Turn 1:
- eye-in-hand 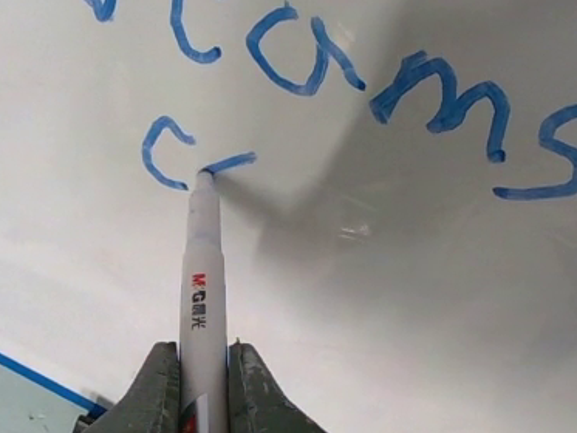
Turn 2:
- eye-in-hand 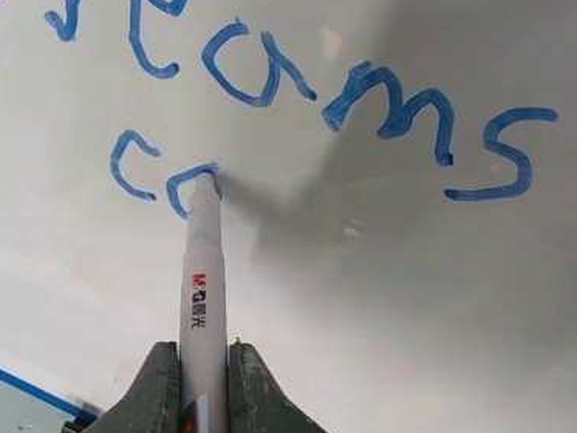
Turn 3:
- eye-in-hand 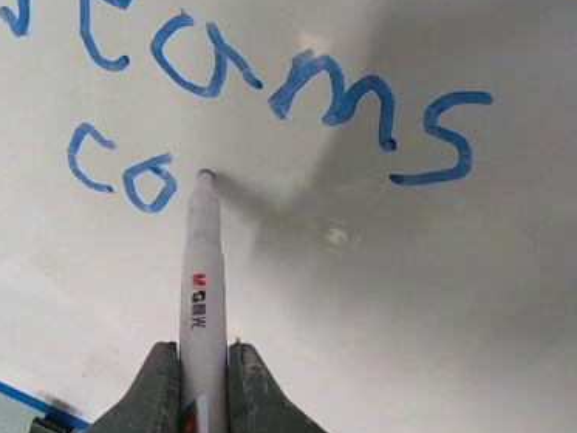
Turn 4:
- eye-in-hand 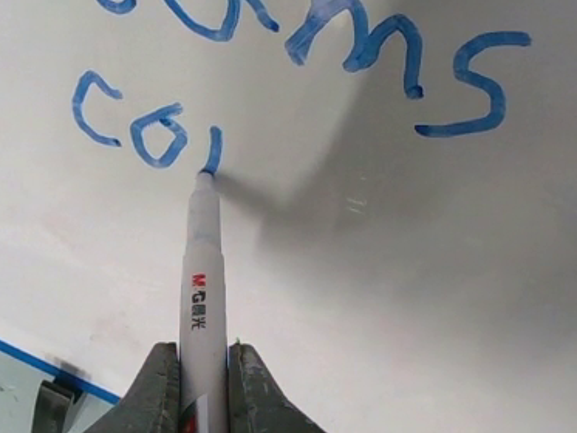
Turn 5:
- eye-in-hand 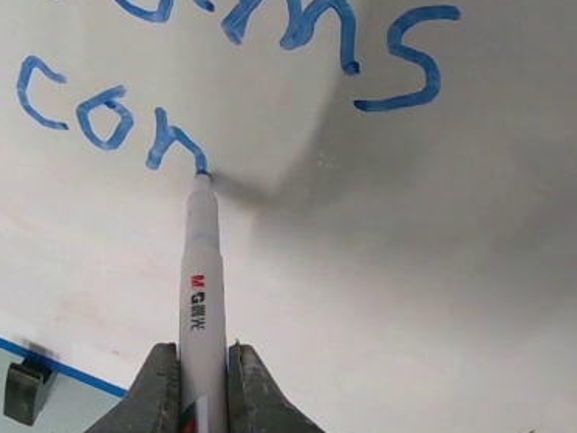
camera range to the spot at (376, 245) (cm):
18.2
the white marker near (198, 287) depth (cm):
14.8
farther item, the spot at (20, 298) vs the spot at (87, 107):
spot at (20, 298)
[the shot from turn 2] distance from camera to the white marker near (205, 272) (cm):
15.1
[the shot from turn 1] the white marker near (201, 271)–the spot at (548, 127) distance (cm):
8.2
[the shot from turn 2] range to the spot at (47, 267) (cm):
21.7
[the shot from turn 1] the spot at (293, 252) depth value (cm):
18.8
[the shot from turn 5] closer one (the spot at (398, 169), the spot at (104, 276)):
spot at (398, 169)
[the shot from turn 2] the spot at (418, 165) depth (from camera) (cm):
16.5
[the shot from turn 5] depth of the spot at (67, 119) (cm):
18.0
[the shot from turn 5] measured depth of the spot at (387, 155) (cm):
16.5
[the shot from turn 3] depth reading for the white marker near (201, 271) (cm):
15.1
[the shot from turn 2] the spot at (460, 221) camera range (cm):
17.0
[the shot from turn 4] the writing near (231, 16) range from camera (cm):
15.5
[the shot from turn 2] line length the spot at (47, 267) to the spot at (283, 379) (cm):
8.8
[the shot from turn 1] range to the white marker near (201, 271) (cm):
15.2
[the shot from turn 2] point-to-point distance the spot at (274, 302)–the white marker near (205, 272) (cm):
5.3
